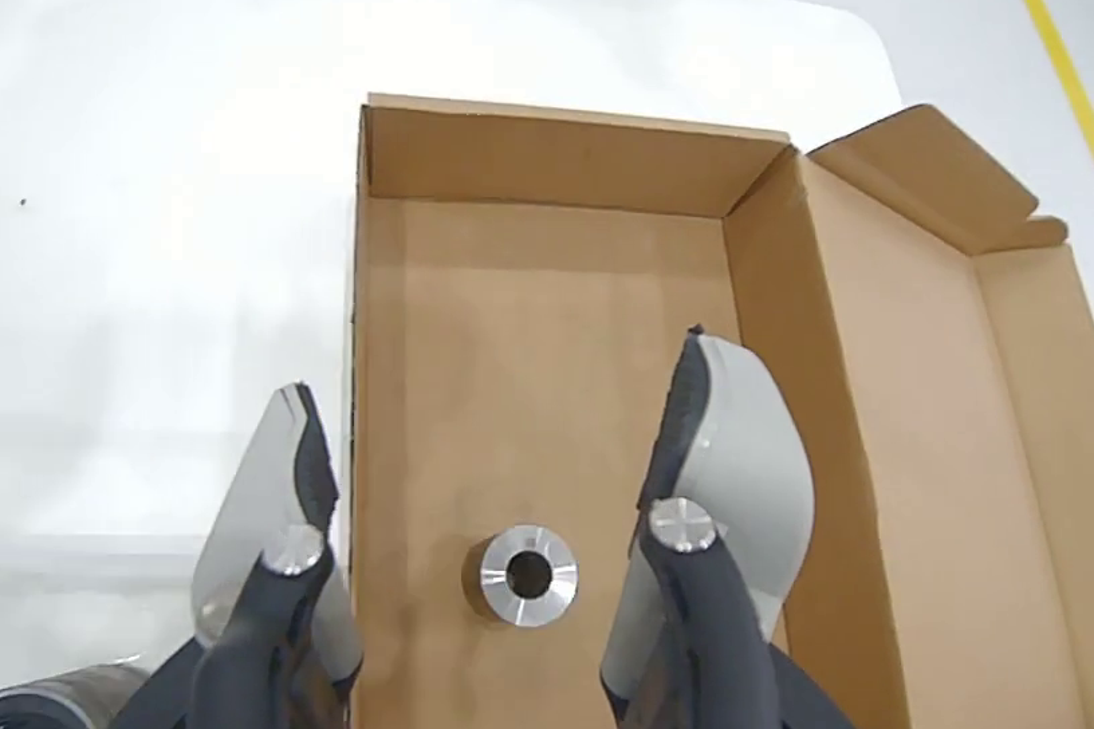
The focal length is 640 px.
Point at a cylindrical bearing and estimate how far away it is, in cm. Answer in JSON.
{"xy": [520, 579], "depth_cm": 25.2}
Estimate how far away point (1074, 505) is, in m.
0.361
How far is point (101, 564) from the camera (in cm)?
26.2
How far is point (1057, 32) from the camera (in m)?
1.491
